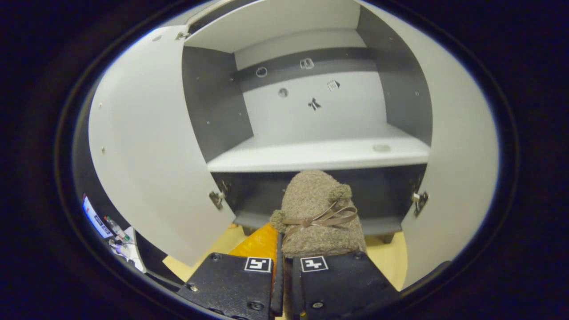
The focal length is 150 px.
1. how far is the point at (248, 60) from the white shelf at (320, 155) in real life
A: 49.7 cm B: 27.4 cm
A
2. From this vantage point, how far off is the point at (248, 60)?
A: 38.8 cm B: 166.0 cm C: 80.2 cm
A
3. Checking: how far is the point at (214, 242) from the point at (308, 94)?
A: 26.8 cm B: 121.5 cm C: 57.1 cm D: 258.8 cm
C
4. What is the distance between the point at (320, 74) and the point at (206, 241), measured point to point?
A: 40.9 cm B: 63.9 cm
B
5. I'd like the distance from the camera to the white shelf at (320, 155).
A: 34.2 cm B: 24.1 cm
B
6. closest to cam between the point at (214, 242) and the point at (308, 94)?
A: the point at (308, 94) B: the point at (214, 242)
B
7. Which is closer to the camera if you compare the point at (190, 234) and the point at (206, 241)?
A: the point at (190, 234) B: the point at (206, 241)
A
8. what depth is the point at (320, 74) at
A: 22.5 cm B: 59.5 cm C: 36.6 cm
C
